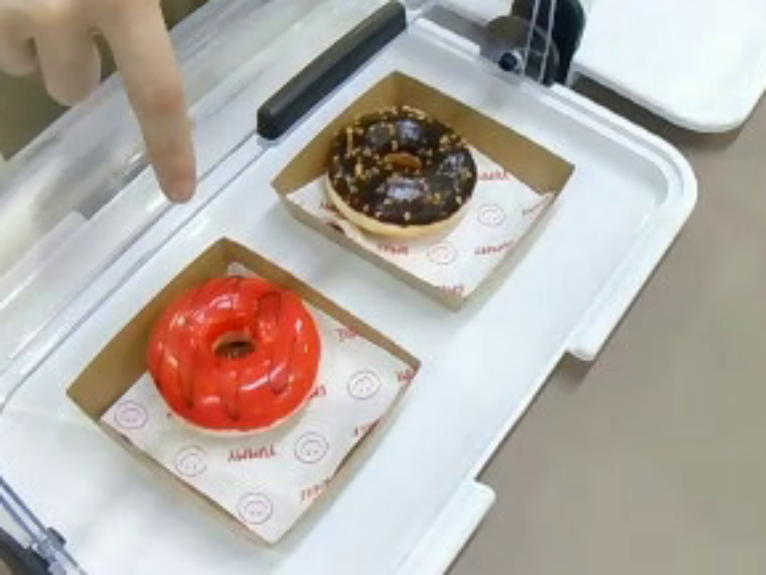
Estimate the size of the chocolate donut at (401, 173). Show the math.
Physical size ≈ 9.2 cm
Edges: (327, 169), (475, 169)
Size in the image = 475 − 327 = 148 px
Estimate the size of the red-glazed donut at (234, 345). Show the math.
Physical size ≈ 9.0 cm
Edges: (149, 353), (319, 353)
Size in the image = 319 − 149 = 170 px
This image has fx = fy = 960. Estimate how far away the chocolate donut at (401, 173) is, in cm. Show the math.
Distance from the camera = focal length × physical size / size in the image = 960 × 9.2 / 148 = 59.7 cm
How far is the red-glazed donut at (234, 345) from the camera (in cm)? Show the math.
Distance from the camera = focal length × physical size / size in the image = 960 × 9.0 / 170 = 50.8 cm
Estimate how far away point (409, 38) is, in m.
0.651
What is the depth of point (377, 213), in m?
0.559
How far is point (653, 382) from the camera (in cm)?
56.1
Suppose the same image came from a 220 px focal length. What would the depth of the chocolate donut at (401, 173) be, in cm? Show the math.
Distance from the camera = focal length × physical size / size in the image = 220 × 9.2 / 148 = 13.7 cm
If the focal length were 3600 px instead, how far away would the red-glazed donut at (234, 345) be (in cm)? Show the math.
Distance from the camera = focal length × physical size / size in the image = 3600 × 9.0 / 170 = 190.6 cm
